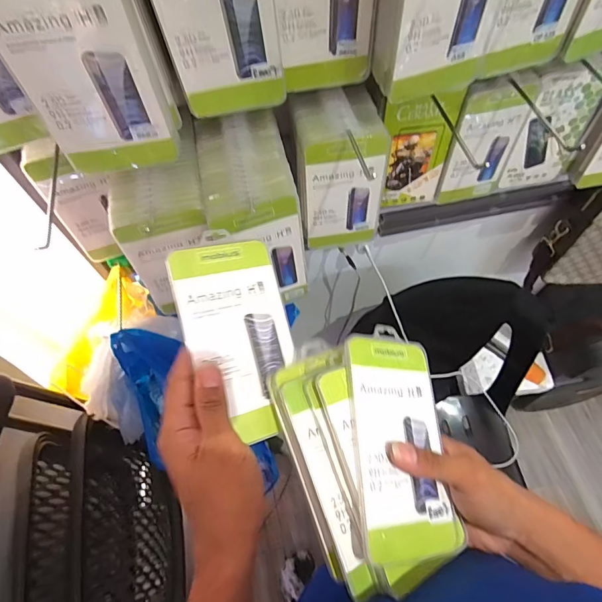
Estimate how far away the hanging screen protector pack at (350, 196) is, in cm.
48.6
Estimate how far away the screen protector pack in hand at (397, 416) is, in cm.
33.4
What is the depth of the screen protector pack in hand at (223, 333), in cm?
34.6
